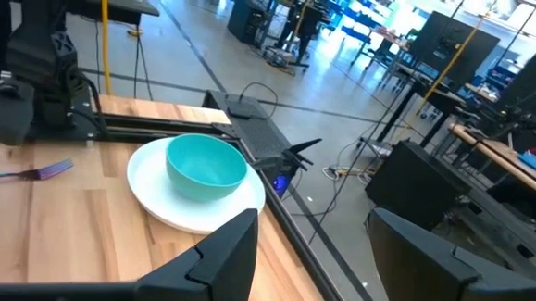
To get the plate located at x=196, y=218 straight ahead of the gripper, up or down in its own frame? In the gripper frame, the vertical direction toward the plate located at x=196, y=218 is down.
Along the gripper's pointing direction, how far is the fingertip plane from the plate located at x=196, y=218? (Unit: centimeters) 35.5cm along the approach axis.
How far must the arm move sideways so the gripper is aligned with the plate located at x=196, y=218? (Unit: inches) 6.8in left to line up with the plate located at x=196, y=218.
